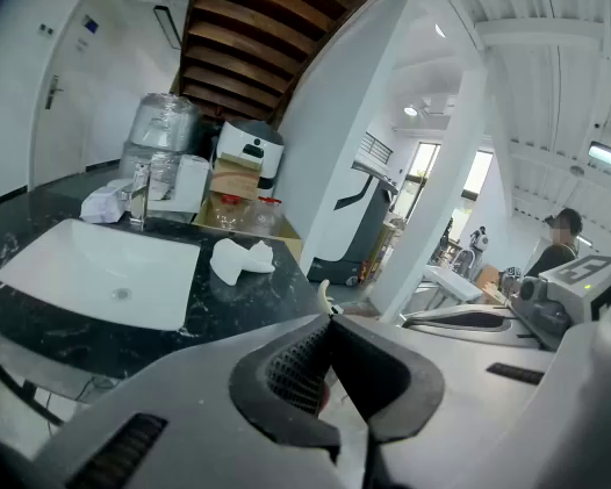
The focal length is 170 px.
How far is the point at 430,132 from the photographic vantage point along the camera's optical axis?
4679 mm

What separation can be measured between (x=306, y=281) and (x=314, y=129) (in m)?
1.193

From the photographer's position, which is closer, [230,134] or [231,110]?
[230,134]

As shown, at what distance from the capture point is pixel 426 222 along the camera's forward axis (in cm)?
119.1

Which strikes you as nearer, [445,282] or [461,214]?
[445,282]

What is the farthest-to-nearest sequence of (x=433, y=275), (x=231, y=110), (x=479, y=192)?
(x=479, y=192), (x=231, y=110), (x=433, y=275)

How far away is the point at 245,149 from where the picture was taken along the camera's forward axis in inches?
49.17

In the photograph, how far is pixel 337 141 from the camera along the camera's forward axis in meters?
0.885

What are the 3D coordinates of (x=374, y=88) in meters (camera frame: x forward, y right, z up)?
(0.701, 0.355, 0.853)

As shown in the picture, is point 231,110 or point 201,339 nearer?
point 201,339

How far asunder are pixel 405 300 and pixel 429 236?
70.7 centimetres

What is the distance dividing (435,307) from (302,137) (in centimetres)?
228.5

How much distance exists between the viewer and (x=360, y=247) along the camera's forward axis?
153.7 centimetres

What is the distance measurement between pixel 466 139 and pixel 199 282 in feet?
5.836

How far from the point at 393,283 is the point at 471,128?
1479 mm

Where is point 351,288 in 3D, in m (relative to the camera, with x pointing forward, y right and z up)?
(1.683, 0.448, -0.445)

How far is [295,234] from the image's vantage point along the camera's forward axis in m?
1.132

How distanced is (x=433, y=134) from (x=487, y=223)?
3760mm

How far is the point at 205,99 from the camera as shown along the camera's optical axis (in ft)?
5.532

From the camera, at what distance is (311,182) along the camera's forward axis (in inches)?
42.13

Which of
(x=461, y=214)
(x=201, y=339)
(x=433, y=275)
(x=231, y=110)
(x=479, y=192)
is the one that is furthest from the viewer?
(x=461, y=214)

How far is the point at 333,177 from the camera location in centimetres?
89.5

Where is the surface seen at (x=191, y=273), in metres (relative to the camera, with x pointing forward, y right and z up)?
(0.371, -0.261, -0.068)
